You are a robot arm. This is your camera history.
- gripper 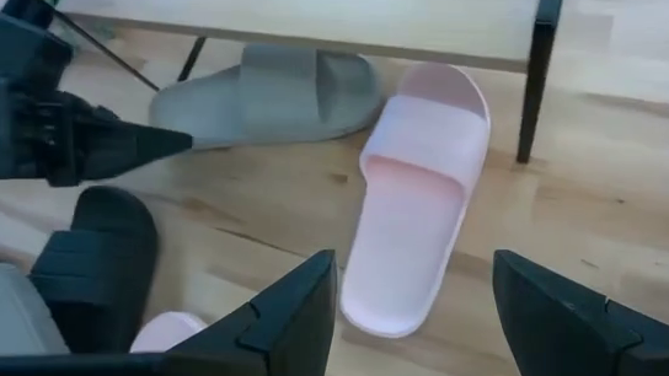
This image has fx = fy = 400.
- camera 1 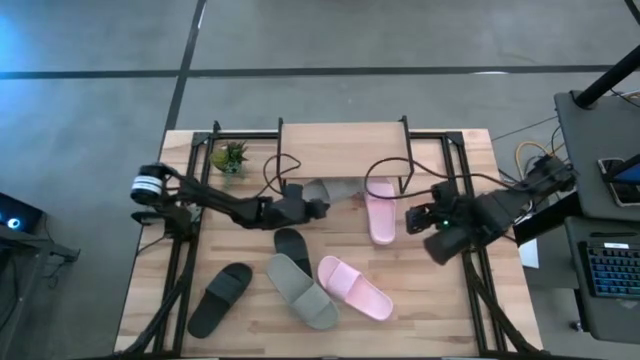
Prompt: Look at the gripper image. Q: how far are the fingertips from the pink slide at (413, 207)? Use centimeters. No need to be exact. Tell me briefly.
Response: Estimated at 24 centimetres.

